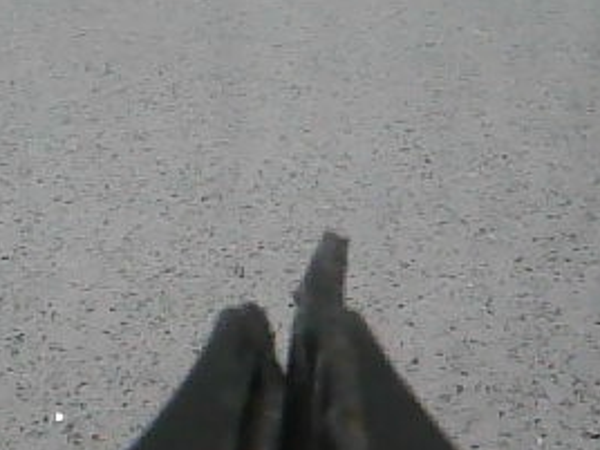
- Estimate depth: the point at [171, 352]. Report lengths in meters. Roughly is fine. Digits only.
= 0.39
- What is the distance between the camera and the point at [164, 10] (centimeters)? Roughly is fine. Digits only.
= 71
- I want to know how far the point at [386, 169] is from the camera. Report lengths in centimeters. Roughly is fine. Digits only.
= 51
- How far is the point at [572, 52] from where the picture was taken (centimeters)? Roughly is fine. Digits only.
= 63
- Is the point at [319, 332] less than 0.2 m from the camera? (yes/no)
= Yes
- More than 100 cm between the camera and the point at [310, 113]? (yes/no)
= No
